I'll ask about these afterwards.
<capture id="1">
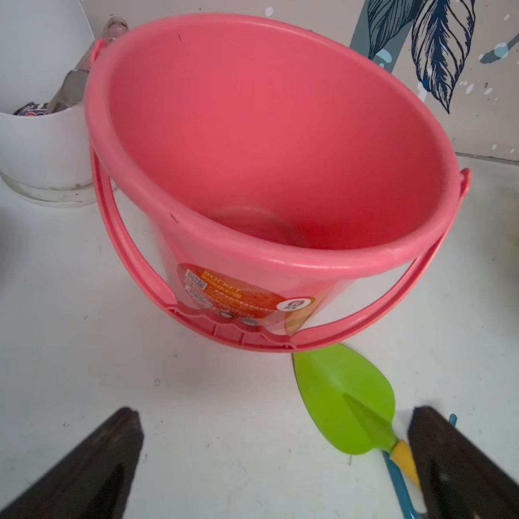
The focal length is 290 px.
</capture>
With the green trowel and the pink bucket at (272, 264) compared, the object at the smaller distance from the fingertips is the pink bucket.
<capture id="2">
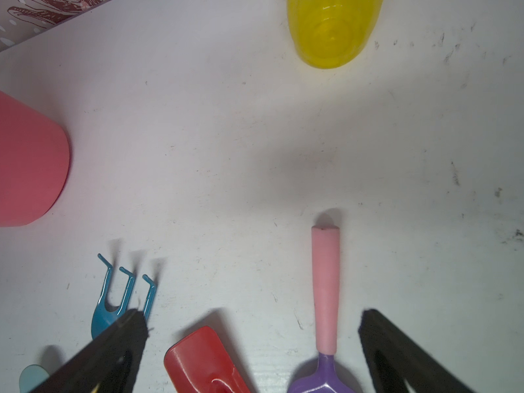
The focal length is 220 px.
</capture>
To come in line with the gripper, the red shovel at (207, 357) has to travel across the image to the right.
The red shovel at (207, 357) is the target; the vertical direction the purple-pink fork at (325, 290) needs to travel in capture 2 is down.
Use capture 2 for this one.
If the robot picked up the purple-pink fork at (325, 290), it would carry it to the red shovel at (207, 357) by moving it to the left in the frame.
